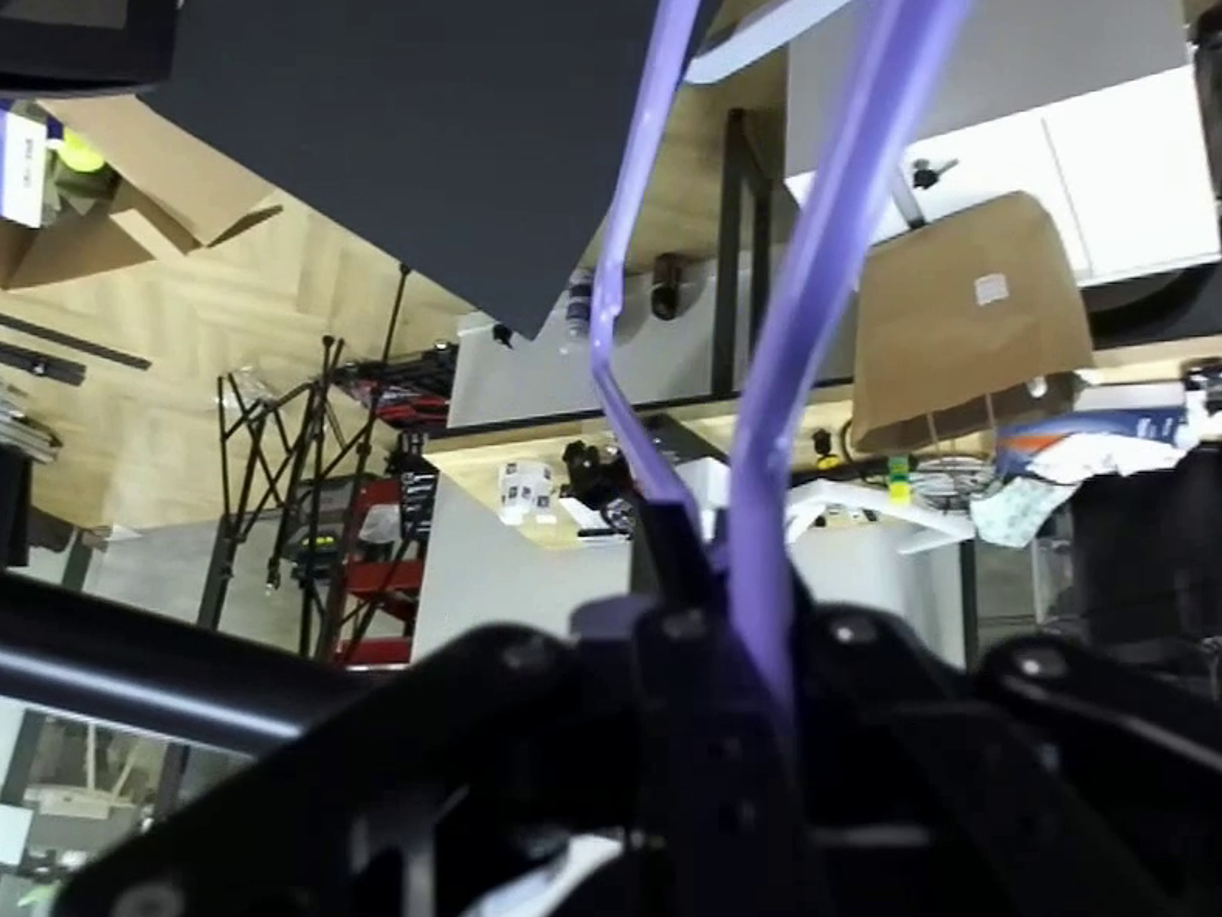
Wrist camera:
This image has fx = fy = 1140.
Quick check: width of the paper bag? No need to be exact.
-> 0.3 meters
Need the farther of the paper bag and the brown box at (208, 197) from the camera.
1. the paper bag
2. the brown box
-> 2. the brown box
